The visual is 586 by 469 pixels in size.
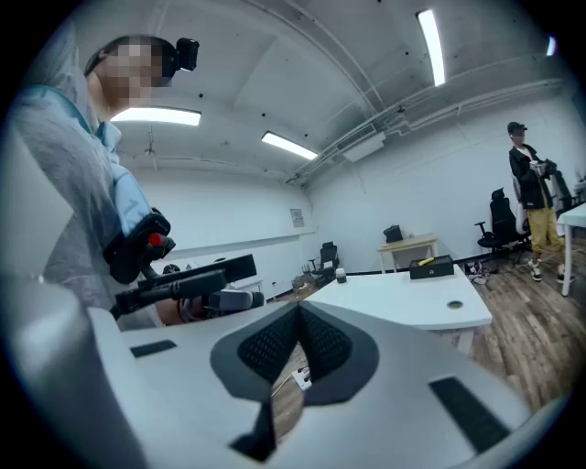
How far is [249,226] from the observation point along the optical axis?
113.13 inches

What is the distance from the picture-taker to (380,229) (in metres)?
2.92

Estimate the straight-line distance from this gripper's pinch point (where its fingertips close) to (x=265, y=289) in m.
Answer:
3.09

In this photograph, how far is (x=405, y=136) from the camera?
2.22 m

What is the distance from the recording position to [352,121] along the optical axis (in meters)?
2.39

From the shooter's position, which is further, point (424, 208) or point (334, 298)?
point (424, 208)

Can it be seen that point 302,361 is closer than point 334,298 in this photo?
No

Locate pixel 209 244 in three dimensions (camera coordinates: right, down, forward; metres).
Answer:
(-1.619, 0.209, 2.263)

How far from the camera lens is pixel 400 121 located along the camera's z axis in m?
1.83

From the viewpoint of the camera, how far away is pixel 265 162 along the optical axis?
301.0cm

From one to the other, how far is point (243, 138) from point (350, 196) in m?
2.79

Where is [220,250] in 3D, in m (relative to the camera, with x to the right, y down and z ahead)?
(-1.471, 0.338, 2.398)

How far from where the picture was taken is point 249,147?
249.0 centimetres

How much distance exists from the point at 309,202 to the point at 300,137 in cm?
202.5

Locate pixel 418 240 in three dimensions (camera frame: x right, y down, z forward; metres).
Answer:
(1.927, 0.125, 1.802)

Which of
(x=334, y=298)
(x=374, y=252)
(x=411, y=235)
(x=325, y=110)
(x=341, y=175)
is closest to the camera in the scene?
(x=334, y=298)

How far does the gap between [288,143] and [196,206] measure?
2.01 metres

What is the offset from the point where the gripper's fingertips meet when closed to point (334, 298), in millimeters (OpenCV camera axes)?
(225, 340, 664)

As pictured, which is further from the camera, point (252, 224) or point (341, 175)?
point (341, 175)

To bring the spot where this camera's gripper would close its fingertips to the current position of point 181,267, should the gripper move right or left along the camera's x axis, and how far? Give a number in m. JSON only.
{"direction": "left", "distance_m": 1.957}

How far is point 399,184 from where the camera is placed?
251.8 cm

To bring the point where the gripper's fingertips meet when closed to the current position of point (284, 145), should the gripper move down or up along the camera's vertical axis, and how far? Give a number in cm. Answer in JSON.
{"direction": "up", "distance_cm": 150.8}

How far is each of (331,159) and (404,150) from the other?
1.80 m

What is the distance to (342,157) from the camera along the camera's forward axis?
3.33 m

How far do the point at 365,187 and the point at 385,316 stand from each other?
3.27m

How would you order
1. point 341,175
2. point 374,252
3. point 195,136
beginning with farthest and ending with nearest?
point 341,175 > point 374,252 > point 195,136

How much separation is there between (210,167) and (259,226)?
64.68 inches
